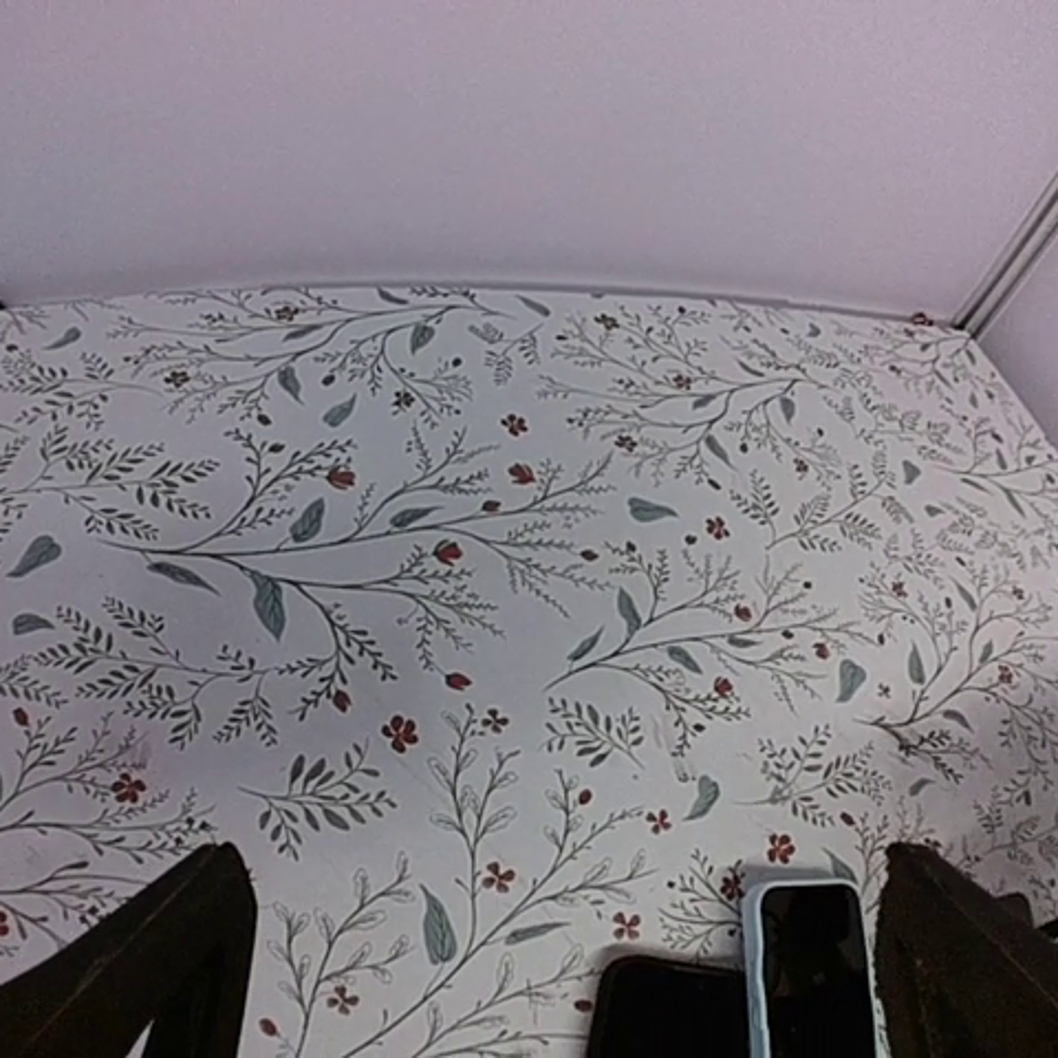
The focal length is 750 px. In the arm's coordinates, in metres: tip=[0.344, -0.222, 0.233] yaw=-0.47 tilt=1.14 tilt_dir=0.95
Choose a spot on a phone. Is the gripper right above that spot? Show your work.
Phone: pixel (657, 1003)
Where the gripper would land: (397, 976)
Offset right in the picture ~ 0.109 m
Offset up in the picture ~ -0.010 m
Picture right, in the arm's axes = (cos(yaw), sin(yaw)) = (cos(-0.47), sin(-0.47)) = (0.892, -0.453)
Picture up, in the arm's axes = (-sin(yaw), cos(yaw)) = (0.453, 0.892)
Move = offset right * picture right + offset up * picture up = 0.109 * (0.892, -0.453) + (-0.010) * (0.453, 0.892) = (0.093, -0.058) m
Target = tip + move = (0.344, -0.222) + (0.093, -0.058) = (0.437, -0.280) m
Distance to move = sqrt(0.093**2 + (-0.058)**2) = 0.110 m
Lined up (within 0.02 m)? 0.110 >= 0.02, so no
